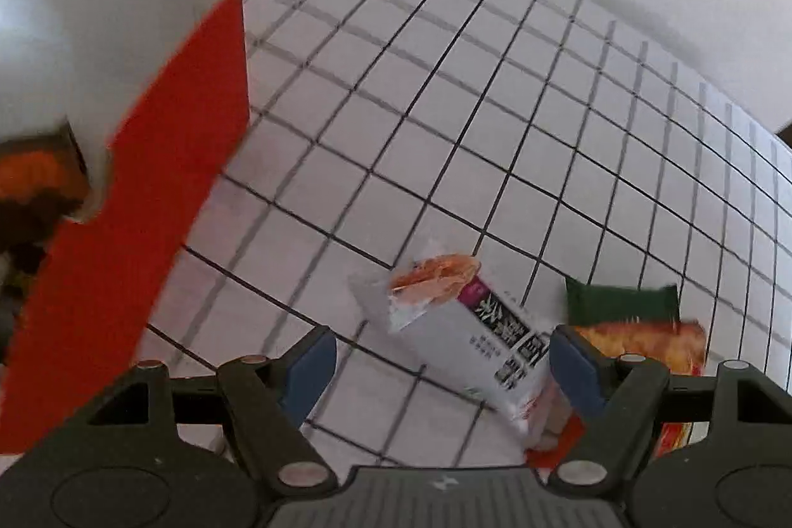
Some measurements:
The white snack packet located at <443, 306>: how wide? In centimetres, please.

Somewhere near 4.8 cm.

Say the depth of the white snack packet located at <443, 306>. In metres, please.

Around 0.213 m.

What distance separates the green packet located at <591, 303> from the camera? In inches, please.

Looks like 10.7 in.

